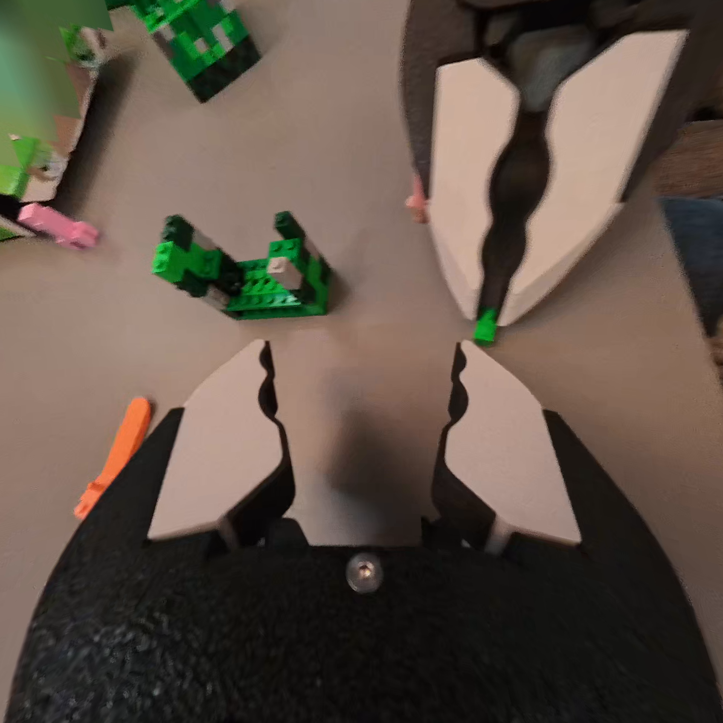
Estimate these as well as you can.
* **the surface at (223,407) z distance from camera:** 8.8 cm
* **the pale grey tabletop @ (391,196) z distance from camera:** 18.8 cm
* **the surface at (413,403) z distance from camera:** 15.1 cm
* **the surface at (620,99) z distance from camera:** 9.0 cm
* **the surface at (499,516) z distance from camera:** 6.2 cm
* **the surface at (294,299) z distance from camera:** 16.4 cm
